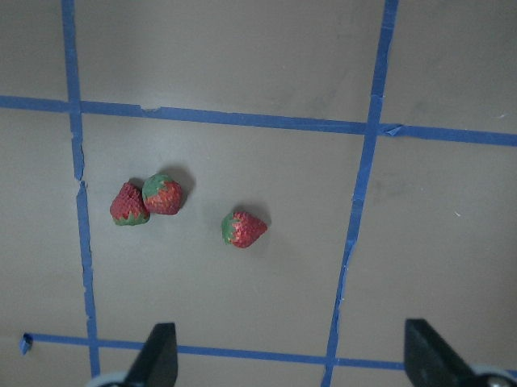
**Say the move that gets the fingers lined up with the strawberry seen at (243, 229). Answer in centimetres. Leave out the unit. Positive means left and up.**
(2.7, 1.4)

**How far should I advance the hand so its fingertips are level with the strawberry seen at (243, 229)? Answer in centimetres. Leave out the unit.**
15.0

